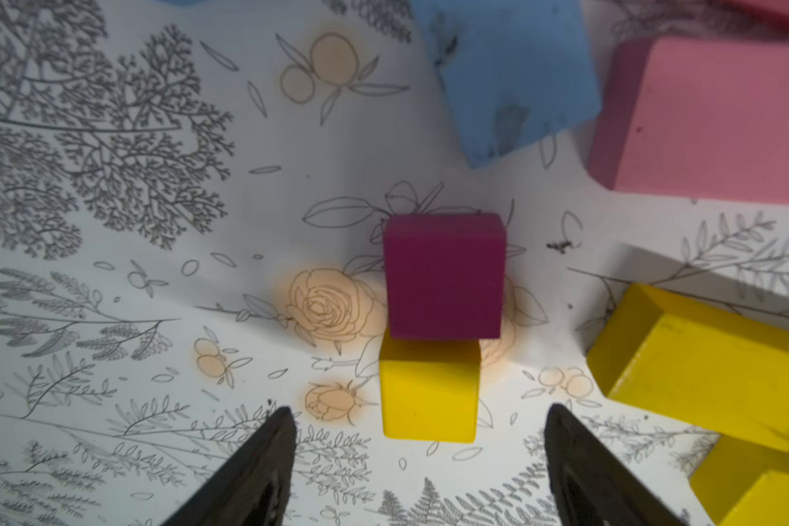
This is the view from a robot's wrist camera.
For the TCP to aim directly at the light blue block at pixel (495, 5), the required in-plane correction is one centimetre right and ten centimetres up.
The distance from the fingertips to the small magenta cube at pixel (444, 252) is five centimetres.
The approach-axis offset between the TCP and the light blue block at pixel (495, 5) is one centimetre.
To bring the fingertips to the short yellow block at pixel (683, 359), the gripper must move seven centimetres right, two centimetres up and zero centimetres forward.
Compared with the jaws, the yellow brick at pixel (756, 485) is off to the right.
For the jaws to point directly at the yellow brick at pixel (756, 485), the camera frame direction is down.
